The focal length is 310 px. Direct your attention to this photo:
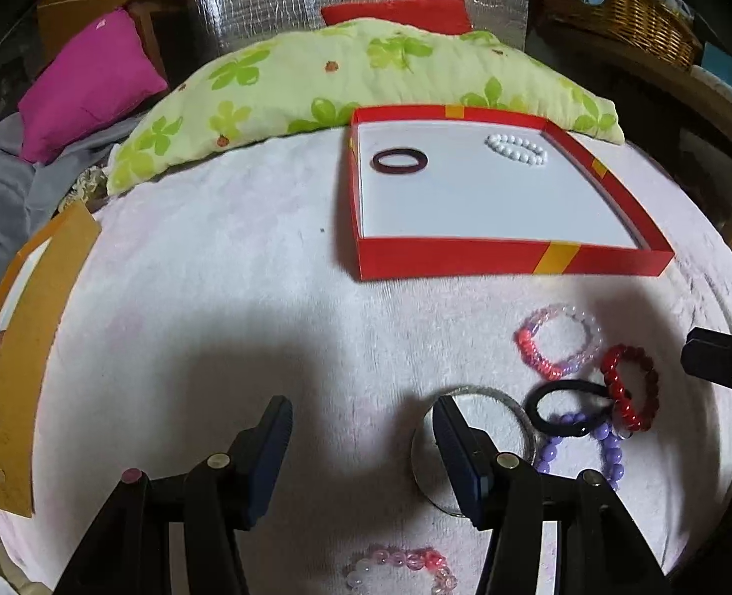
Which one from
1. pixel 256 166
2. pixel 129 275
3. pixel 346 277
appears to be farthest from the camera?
pixel 256 166

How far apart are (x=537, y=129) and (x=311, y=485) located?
0.467m

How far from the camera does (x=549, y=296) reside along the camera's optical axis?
6.68 inches

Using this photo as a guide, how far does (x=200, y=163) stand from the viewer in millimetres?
350

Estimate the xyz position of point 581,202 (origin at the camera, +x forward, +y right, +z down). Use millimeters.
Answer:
(229, 204, -95)

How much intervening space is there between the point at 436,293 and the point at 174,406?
167mm

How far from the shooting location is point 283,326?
0.170m

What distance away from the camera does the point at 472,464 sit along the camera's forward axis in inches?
2.83

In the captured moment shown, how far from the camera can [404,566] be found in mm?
92

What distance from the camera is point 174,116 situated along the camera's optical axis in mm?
329

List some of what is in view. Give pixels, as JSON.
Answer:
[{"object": "silver ring", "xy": [527, 419]}]

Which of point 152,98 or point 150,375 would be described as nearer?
point 150,375

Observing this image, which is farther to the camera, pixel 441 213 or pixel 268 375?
pixel 441 213

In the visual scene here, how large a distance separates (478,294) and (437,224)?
0.203 feet

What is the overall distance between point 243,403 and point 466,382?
114mm

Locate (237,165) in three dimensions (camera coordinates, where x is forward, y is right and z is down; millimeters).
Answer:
(318, -151, -159)

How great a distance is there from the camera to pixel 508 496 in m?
0.058

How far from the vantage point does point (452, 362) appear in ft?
0.493
